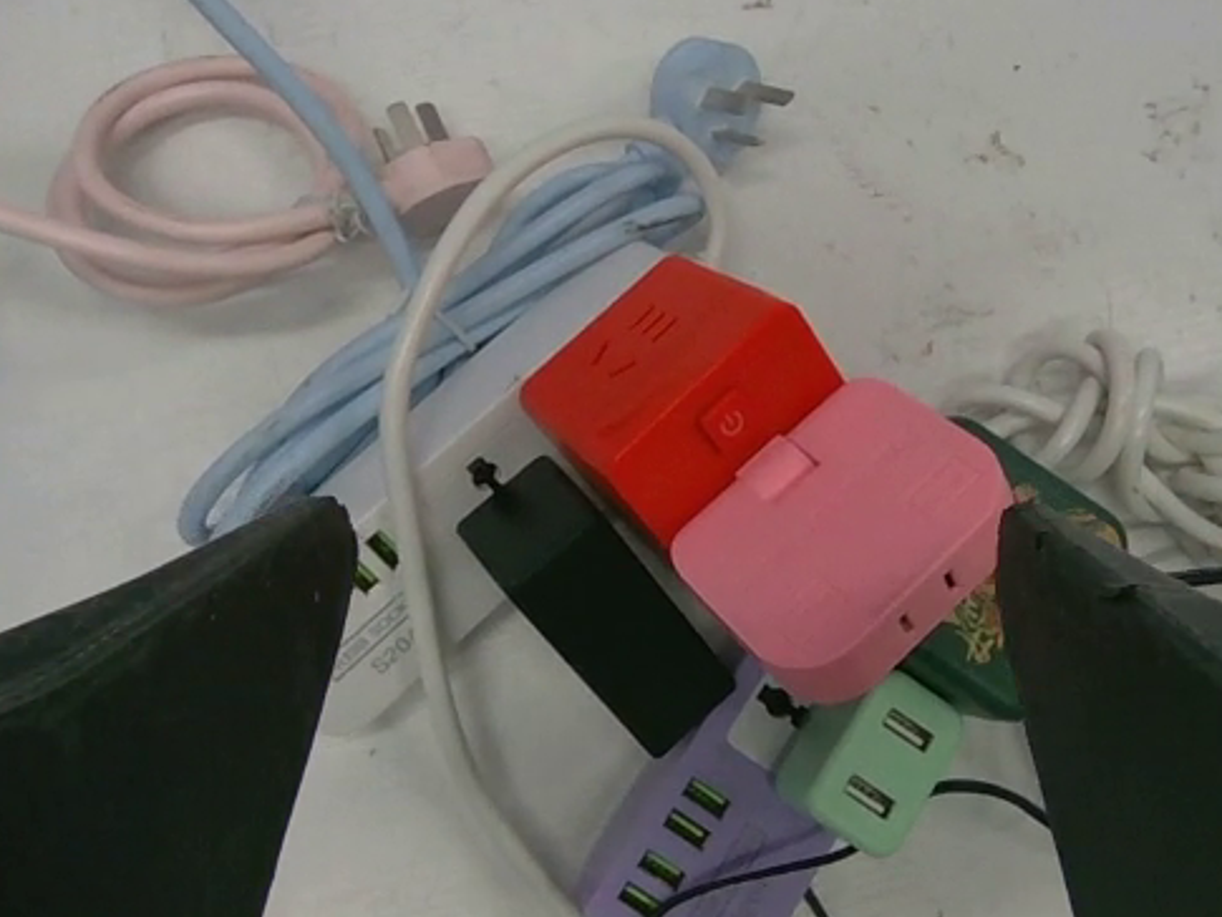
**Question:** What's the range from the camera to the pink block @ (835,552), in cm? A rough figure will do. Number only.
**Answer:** 23

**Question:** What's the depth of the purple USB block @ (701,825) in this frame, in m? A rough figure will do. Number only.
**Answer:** 0.29

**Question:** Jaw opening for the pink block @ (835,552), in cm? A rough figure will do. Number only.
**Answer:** 6

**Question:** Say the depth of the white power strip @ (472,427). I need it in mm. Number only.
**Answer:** 286

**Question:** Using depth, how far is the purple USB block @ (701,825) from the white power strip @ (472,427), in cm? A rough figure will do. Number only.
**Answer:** 12

